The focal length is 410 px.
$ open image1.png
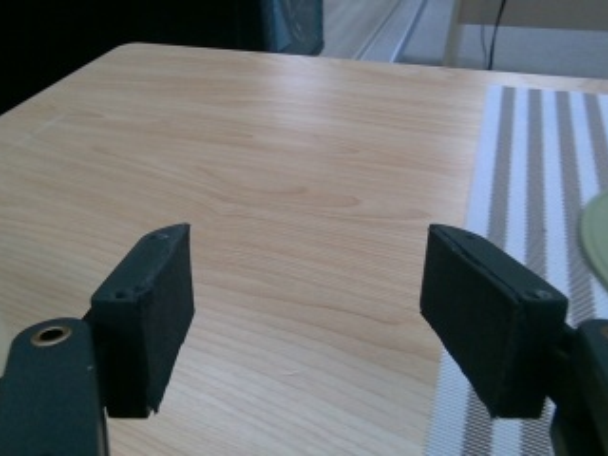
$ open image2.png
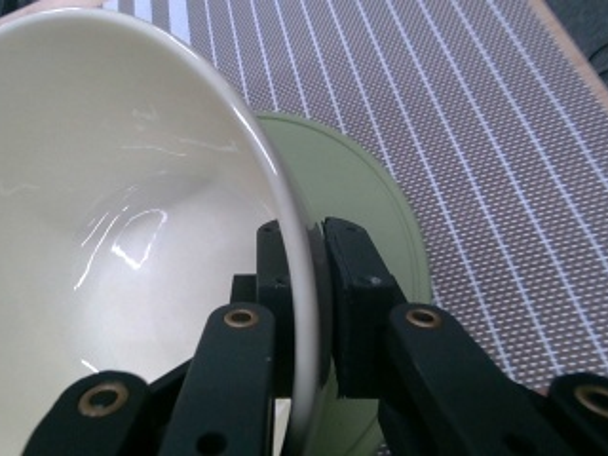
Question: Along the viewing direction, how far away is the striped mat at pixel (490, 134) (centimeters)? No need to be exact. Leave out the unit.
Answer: 16

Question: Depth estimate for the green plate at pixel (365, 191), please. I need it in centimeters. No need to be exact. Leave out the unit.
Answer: 16

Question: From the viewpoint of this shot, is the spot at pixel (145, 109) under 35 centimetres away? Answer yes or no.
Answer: Yes.

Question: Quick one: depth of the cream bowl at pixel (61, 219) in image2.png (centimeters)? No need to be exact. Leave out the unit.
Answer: 17

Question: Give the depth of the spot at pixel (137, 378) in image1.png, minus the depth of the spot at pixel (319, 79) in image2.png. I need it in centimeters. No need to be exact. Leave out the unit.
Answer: -12

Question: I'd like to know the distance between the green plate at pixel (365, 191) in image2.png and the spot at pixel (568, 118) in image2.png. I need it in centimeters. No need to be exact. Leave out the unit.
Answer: 8

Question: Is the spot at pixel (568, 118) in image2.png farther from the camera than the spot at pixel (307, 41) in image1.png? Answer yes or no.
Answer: No.

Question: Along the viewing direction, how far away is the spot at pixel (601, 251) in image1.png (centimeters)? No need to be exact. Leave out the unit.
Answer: 26

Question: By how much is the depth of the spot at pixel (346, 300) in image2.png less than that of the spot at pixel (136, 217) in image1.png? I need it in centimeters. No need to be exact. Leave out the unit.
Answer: 23

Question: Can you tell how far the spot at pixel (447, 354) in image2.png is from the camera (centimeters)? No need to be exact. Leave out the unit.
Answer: 6

